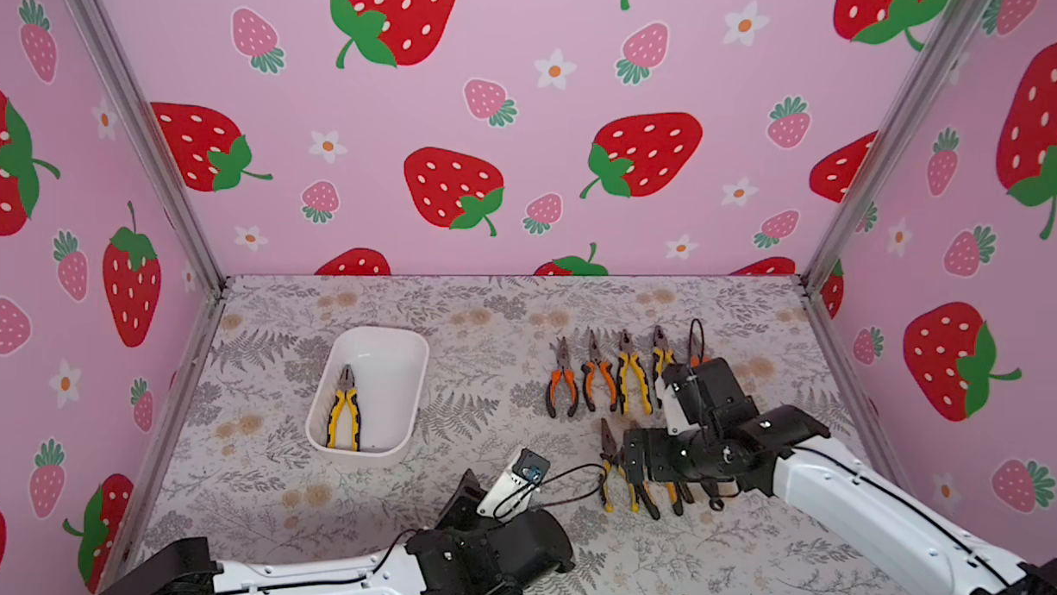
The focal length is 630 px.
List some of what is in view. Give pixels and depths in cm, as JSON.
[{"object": "orange black pliers in box", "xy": [587, 370], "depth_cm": 108.8}, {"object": "white plastic storage box", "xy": [389, 365], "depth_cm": 109.1}, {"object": "yellow black combination pliers", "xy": [347, 394], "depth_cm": 104.7}]
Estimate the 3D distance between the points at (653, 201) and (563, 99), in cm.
26.6
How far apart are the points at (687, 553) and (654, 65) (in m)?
0.719
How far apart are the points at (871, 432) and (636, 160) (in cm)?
60.8
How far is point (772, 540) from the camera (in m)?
0.909
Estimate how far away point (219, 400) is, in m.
1.060
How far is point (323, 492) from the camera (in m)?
0.954
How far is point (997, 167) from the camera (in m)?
0.828
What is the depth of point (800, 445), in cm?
57.7
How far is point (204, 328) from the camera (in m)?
1.214
